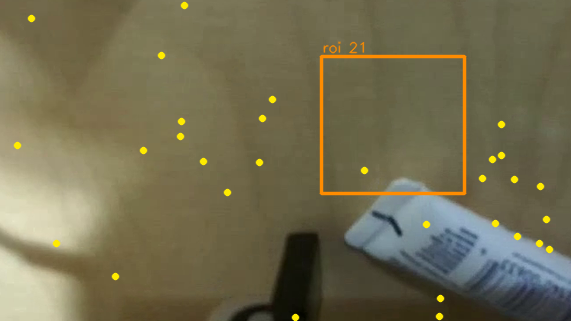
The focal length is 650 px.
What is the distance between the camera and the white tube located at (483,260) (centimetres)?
roughly 13.7cm

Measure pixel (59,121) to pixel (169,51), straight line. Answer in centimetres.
roughly 3.1cm

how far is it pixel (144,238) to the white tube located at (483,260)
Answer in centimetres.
roughly 8.3cm

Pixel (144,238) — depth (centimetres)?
roughly 16.6cm

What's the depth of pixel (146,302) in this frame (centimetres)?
roughly 17.8cm

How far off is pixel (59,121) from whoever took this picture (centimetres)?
roughly 15.0cm

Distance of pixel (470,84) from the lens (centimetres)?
roughly 13.3cm

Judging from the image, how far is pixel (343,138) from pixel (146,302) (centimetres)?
roughly 7.4cm

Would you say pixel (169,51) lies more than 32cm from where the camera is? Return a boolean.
false

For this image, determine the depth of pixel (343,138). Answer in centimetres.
roughly 14.4cm

